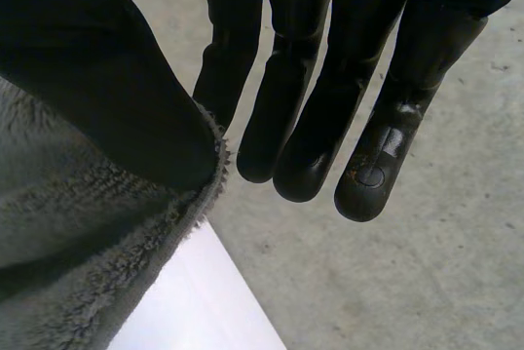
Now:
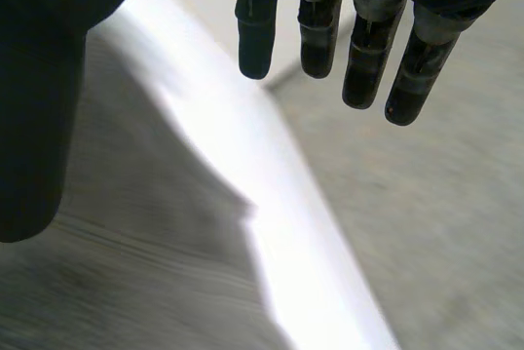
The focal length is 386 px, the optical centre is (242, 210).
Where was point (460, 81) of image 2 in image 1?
out of view
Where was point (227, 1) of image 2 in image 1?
out of view
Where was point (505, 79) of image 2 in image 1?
out of view
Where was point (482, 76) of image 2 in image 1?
out of view
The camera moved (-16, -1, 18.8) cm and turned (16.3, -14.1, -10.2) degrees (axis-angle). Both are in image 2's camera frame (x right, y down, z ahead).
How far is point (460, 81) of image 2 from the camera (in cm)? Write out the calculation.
In image 1: out of view, so can't triangulate
Depth ≈ 65.6 cm
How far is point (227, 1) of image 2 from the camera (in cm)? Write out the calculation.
In image 1: out of view, so can't triangulate
Depth ≈ 69.4 cm
